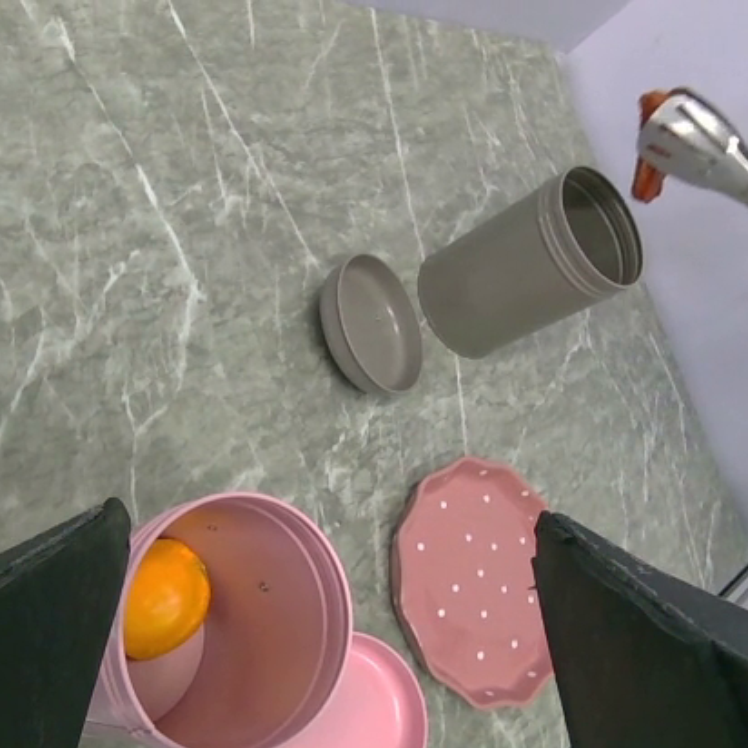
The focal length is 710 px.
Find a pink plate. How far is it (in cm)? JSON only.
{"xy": [462, 552], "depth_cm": 56.6}
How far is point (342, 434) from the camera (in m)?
0.535
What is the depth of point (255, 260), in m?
0.527
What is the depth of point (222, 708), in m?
0.354
